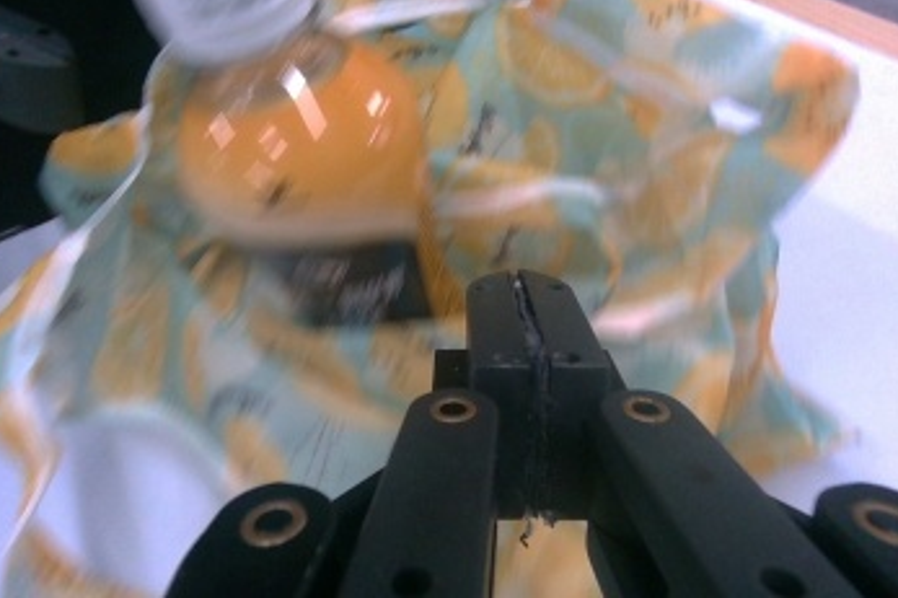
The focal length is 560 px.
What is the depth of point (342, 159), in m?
0.120
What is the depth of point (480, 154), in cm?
20.6
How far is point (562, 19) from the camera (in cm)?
18.0
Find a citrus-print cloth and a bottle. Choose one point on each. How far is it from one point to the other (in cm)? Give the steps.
Citrus-print cloth: at (637, 117), depth ~ 18.0 cm
Bottle: at (301, 151), depth ~ 11.8 cm
Difference across the image ~ 9.3 cm
Depth difference = 18.0 - 11.8 = 6.2 cm
Straight-line distance = sqrt(difference across the image**2 + depth difference**2) = sqrt(9.3**2 + 6.2**2) = 11.2 cm
